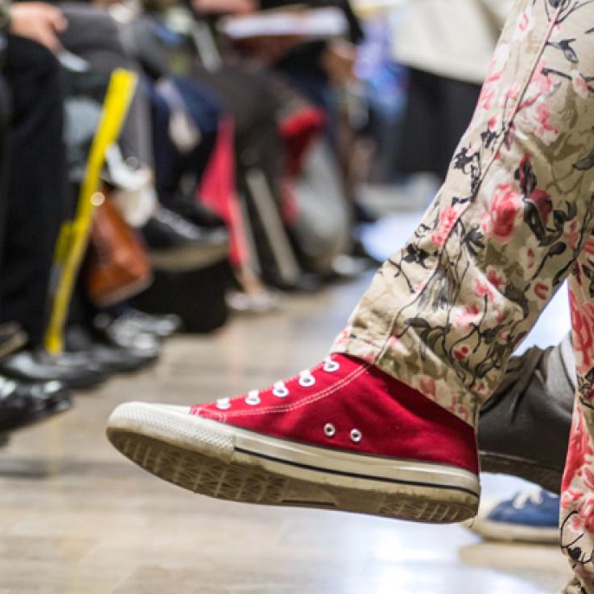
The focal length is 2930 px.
<question>Find the distance between the spot at pixel [500, 175] and the camera. [feet] A rough figure will do.</question>
<answer>7 ft</answer>
<question>Depth to the spot at pixel [470, 331], please. [feet] A rough figure will do.</question>
<answer>7 ft</answer>
<question>Tell me the distance between the camera and the red low-top sneaker @ [314, 445]. [feet] A rough figure will do.</question>
<answer>6 ft</answer>
<question>Distance of the spot at pixel [356, 384] from the lens? [feet] A rough figure will do.</question>
<answer>6 ft</answer>
